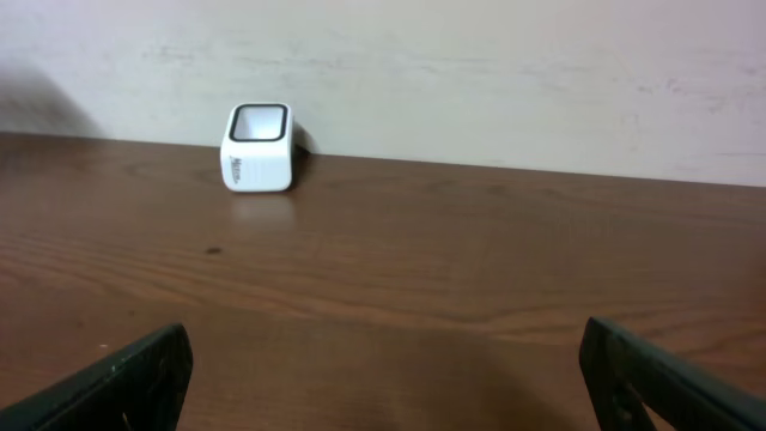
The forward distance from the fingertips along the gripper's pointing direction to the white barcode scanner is 40 cm.
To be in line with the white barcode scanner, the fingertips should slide 15 cm left.
